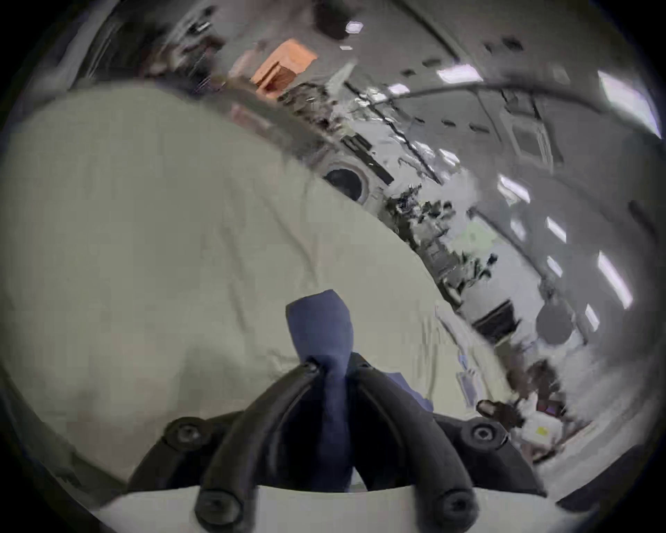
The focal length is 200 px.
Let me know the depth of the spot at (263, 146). 701 millimetres
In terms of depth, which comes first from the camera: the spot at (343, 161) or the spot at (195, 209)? the spot at (195, 209)
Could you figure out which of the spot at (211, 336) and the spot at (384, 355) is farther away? the spot at (384, 355)
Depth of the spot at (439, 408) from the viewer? 390 millimetres
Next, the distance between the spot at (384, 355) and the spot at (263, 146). 864 millimetres
